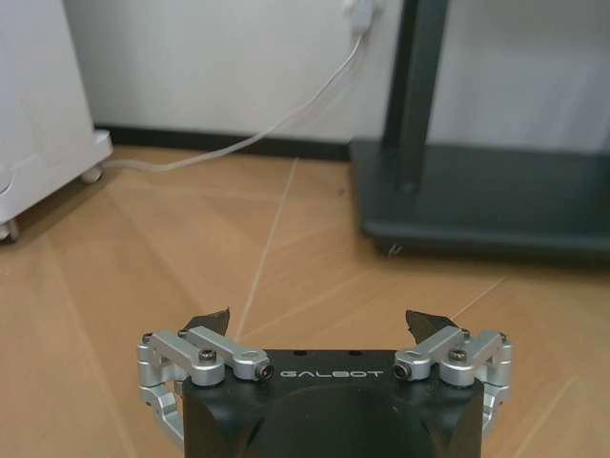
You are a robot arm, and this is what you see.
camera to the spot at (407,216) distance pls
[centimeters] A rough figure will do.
Depth: 58 centimeters.
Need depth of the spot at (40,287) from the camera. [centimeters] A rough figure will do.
I'd say 53 centimeters.
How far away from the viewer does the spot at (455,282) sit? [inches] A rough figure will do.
23 inches.
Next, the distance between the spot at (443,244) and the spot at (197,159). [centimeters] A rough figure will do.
Estimated: 66 centimeters.
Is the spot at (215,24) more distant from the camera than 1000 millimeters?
no
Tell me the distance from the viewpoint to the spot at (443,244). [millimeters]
It's roughly 542 millimeters from the lens.
